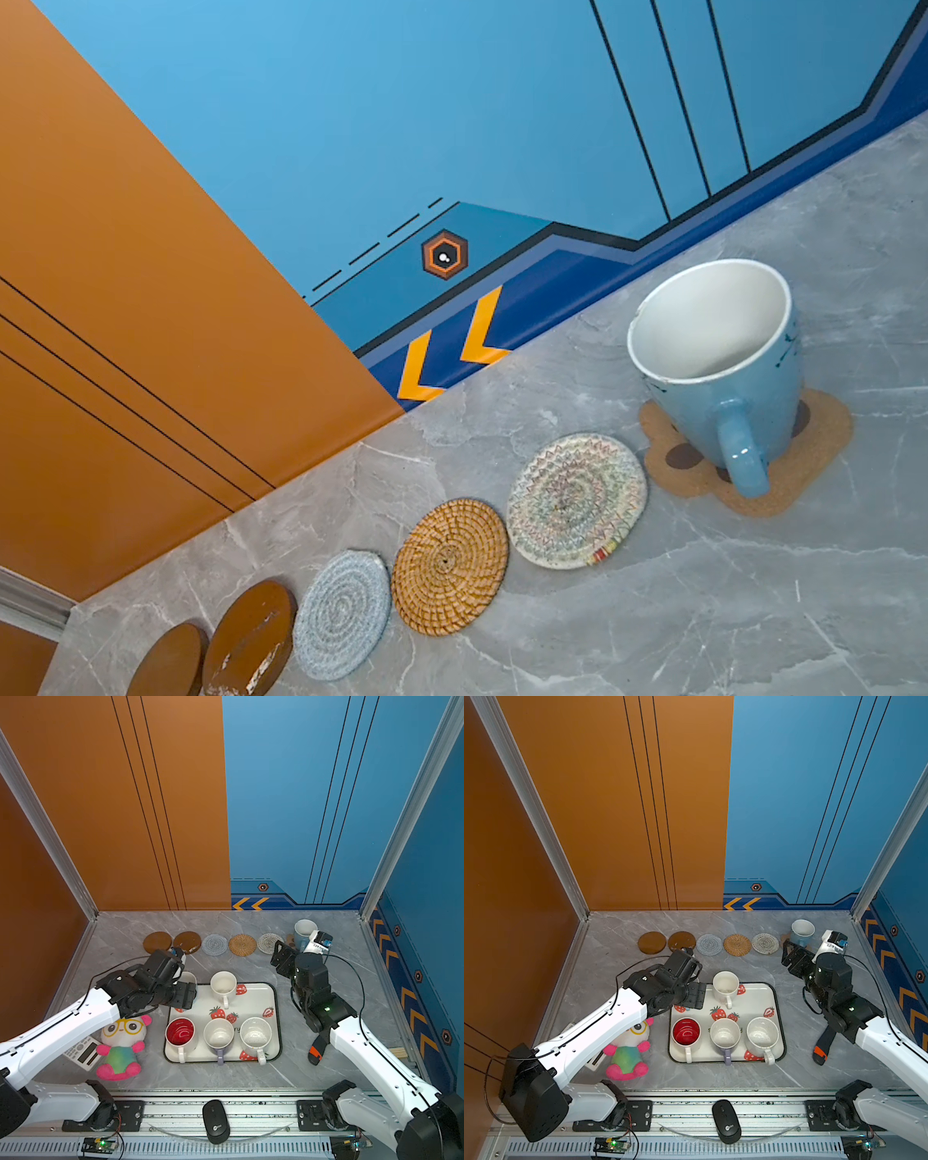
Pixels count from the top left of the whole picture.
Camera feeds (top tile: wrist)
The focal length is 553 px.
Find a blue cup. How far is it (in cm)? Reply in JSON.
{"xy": [719, 378], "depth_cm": 27.2}
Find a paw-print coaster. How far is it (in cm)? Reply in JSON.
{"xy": [824, 436], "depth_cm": 33.2}
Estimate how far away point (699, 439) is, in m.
0.319
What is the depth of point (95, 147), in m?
0.433
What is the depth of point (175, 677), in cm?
54.0
